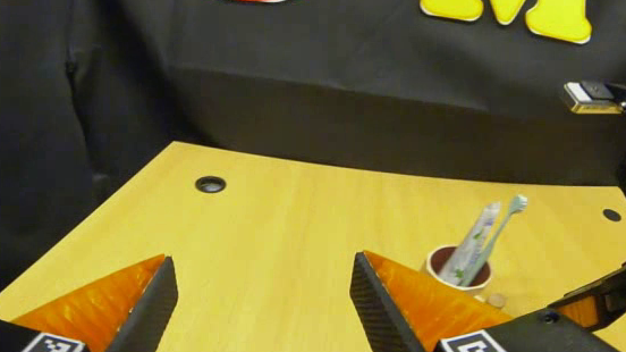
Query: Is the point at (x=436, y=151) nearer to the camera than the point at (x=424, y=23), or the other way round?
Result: In the comparison between the point at (x=424, y=23) and the point at (x=436, y=151), the closer to the camera is the point at (x=424, y=23).
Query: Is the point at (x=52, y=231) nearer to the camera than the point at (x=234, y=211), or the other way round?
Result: In the comparison between the point at (x=234, y=211) and the point at (x=52, y=231), the closer to the camera is the point at (x=234, y=211).
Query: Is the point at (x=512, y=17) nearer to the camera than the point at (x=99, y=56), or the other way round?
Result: In the comparison between the point at (x=99, y=56) and the point at (x=512, y=17), the closer to the camera is the point at (x=512, y=17).
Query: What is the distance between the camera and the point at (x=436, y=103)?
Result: The distance between the lens and the point at (x=436, y=103) is 61.4 centimetres.
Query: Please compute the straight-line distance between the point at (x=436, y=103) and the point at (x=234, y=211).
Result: A straight line from the point at (x=436, y=103) to the point at (x=234, y=211) would be 40.3 centimetres long.
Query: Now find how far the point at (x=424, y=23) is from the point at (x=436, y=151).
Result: The vector from the point at (x=436, y=151) to the point at (x=424, y=23) has a length of 26.9 centimetres.
